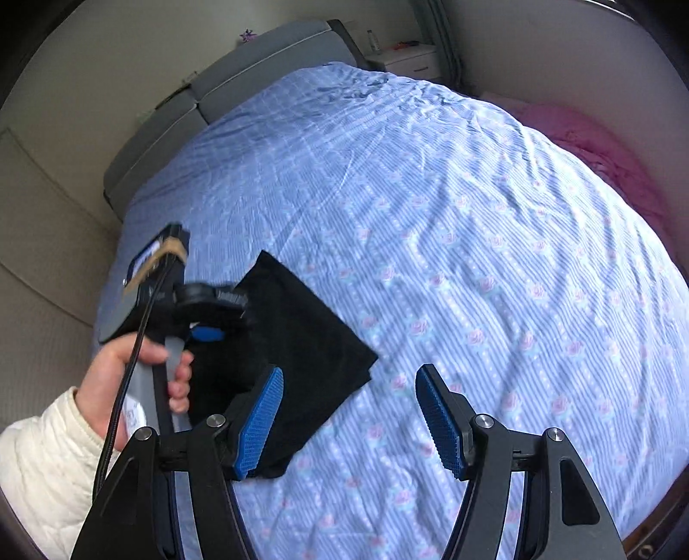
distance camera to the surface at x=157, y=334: 161 millimetres.
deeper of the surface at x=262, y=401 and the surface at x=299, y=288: The surface at x=299, y=288.
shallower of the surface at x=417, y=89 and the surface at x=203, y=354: The surface at x=203, y=354.
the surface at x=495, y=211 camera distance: 315 millimetres.
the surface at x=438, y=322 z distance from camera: 282 millimetres.
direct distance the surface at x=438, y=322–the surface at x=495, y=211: 183 millimetres.
